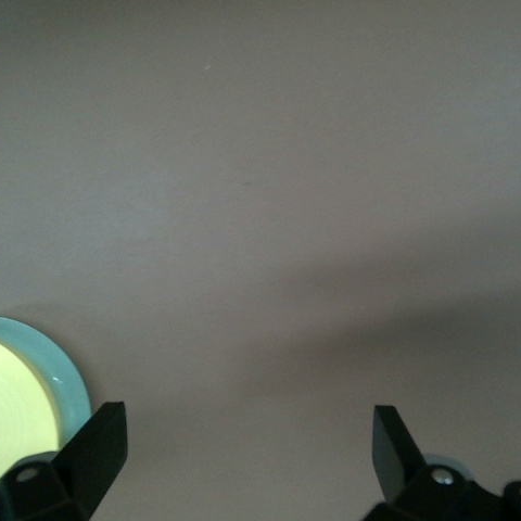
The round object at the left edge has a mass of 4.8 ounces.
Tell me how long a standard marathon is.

A standard marathon is about 42.2 kilometres long.

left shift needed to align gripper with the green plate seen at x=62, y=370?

yes

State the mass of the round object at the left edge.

4.8 ounces

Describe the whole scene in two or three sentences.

A mostly empty, plain greyish surface fills the view, with soft shadows across the right side. At the left edge is part of a round object with a pale yellow centre and a light teal rim. Two black gripper fingers reach in from the bottom corners.

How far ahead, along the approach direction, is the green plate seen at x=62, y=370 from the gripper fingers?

0.183 m

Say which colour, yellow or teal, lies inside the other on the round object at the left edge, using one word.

Yellow

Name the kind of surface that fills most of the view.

A plain, smooth greyish surface

